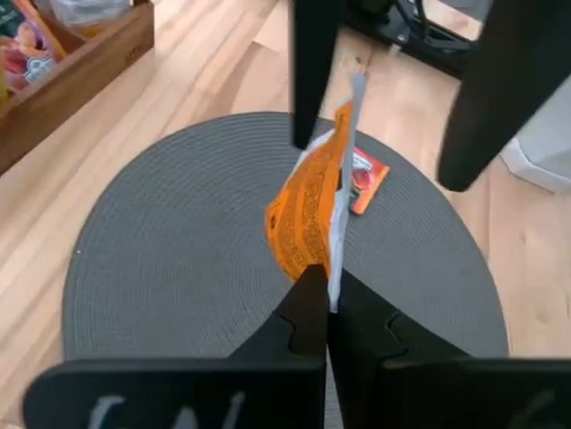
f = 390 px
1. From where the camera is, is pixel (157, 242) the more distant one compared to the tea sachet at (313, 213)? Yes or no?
Yes.
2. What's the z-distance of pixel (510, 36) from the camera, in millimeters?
Roughly 73mm.
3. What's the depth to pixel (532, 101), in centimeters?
Roughly 7.3cm.
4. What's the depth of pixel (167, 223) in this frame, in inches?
Roughly 12.3in.
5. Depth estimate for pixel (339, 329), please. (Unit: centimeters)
Roughly 8.0cm.
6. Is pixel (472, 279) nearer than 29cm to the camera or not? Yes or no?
No.
